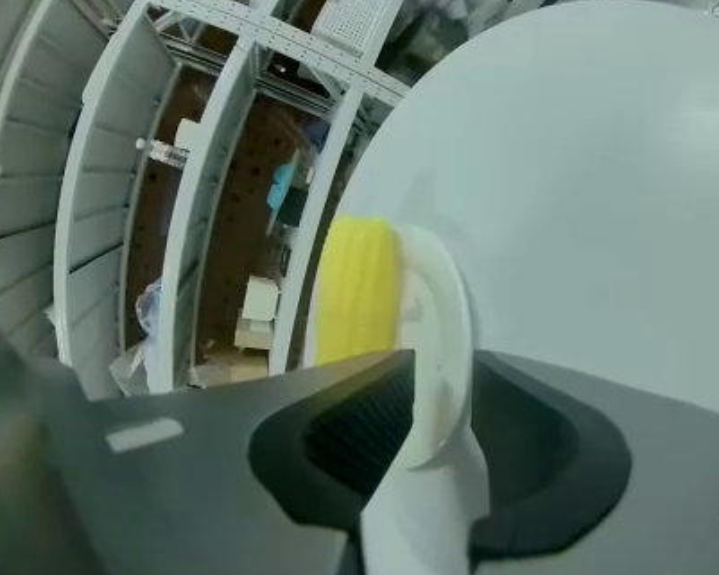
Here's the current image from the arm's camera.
[request] What is the Euclidean distance between the spot at pixel (606, 58) and the spot at pixel (655, 124)?
A) 11.0 cm
B) 17.4 cm
C) 7.0 cm
D) 4.4 cm
[reply] D)
[request] Camera distance of the spot at pixel (253, 104)?
A) 60.8 cm
B) 255.1 cm
C) 124.5 cm
D) 29.7 cm
[reply] C)
[request] Distance of the spot at pixel (253, 104) relative to the spot at pixel (246, 162)?
A) 7.4 cm
B) 15.0 cm
C) 30.5 cm
D) 3.6 cm
[reply] C)
